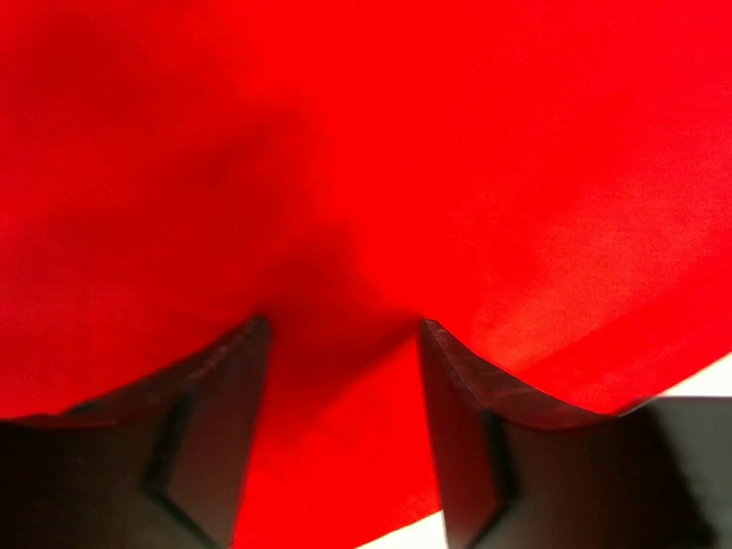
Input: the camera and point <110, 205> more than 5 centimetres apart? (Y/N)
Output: Y.
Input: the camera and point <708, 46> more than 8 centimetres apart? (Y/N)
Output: Y.
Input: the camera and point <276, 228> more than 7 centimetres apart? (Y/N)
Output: Y.
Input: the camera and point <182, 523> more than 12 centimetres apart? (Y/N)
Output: N.
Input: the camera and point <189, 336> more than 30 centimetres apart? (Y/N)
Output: N.
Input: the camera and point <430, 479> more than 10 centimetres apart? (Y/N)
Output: Y.
